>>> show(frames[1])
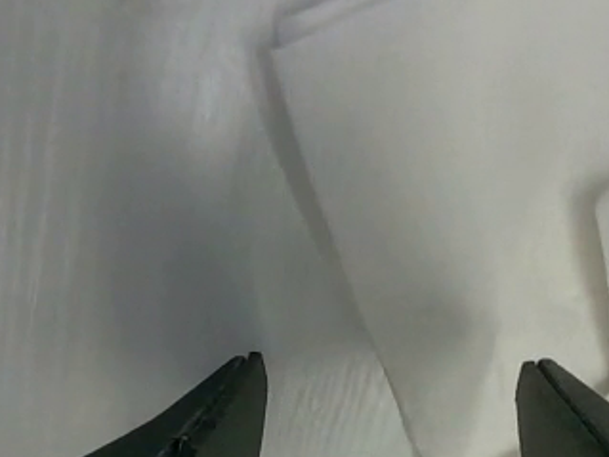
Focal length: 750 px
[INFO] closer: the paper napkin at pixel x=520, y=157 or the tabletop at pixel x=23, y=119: The tabletop.
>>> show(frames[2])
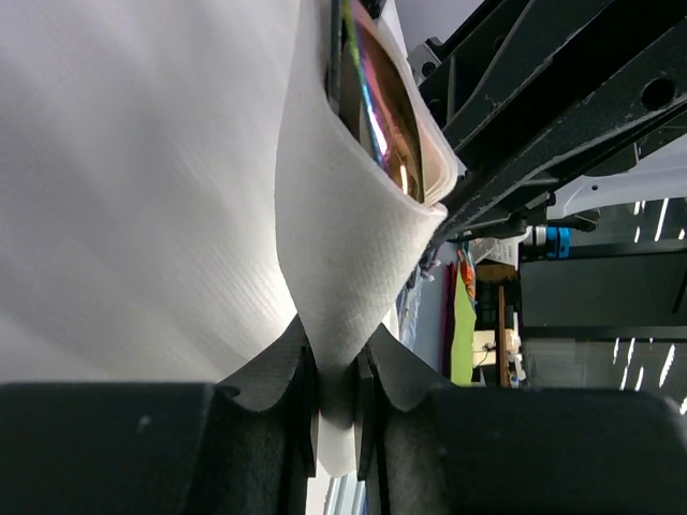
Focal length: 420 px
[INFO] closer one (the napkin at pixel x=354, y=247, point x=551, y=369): The napkin at pixel x=354, y=247.
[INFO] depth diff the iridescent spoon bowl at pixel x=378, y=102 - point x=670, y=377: -179.2 inches.
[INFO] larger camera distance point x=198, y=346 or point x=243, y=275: Point x=243, y=275.
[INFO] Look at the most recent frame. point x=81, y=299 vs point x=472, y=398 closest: Point x=472, y=398.
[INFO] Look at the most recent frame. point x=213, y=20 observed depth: 7.8 inches.
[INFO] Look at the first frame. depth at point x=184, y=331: 5.8 inches.
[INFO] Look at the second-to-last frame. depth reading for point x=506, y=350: 6.6 inches.
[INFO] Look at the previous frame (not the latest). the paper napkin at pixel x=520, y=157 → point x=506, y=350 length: 1.7 inches.
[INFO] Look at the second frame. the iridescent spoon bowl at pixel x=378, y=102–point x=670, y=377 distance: 234.6 inches.
